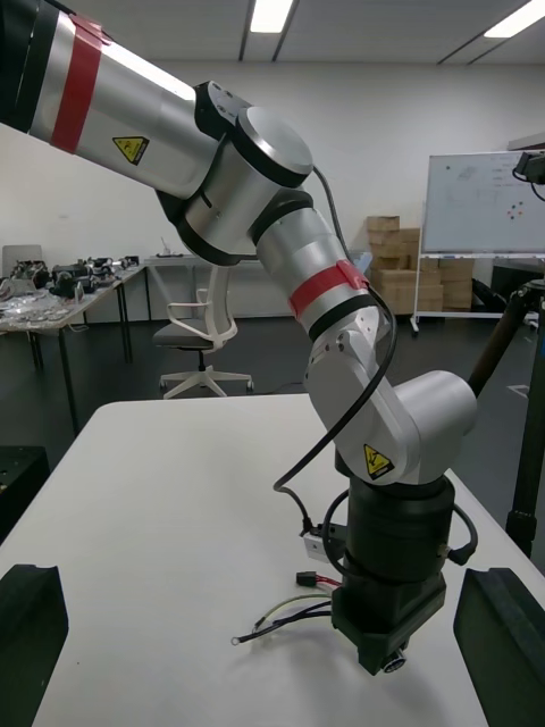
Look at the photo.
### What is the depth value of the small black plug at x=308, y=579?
556 millimeters

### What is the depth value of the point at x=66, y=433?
2639 millimeters

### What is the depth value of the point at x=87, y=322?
4902 millimeters

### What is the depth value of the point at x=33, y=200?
4537 millimeters

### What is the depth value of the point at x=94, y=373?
3599 millimeters

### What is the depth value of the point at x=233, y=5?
3366 millimeters

